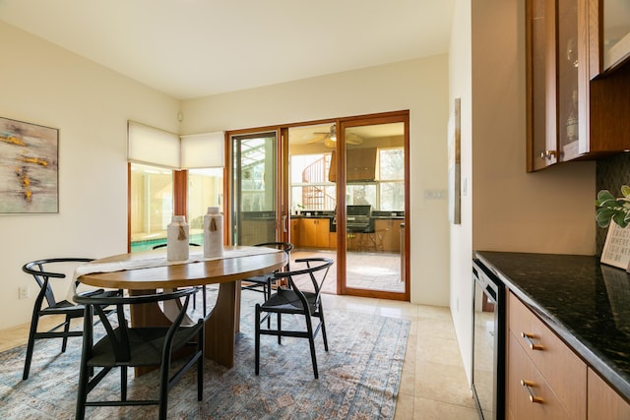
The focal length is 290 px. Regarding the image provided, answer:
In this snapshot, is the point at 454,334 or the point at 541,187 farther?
the point at 454,334

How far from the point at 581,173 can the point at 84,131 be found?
14.9 ft

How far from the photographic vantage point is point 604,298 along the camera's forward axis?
85cm

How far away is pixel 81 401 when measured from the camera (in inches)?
51.6

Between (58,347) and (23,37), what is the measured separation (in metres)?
2.95

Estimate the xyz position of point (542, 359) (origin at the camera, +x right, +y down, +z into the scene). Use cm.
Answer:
(66, 43, 84)

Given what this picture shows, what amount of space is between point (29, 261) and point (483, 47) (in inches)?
169

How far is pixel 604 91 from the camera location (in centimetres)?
104

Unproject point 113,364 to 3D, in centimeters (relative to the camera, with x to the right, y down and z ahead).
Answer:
(-90, 69, 130)

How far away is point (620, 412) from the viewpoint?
0.49 metres

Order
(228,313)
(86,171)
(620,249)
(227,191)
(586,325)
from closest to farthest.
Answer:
(586,325) < (620,249) < (228,313) < (86,171) < (227,191)

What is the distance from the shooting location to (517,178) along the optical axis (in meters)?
1.67

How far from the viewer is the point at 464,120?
6.69 feet

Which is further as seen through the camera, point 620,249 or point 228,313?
point 228,313

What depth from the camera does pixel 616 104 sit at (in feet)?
3.37

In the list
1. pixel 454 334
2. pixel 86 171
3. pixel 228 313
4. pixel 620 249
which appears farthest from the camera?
pixel 86 171

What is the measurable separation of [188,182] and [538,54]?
458 centimetres

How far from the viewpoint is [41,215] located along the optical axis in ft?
9.82

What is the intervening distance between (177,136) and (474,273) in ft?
15.0

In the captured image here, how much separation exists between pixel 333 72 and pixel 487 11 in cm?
228

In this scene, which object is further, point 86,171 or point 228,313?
point 86,171

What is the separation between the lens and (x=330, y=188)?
24.0 feet

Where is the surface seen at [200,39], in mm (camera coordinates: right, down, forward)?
(-1199, -1780, 3037)
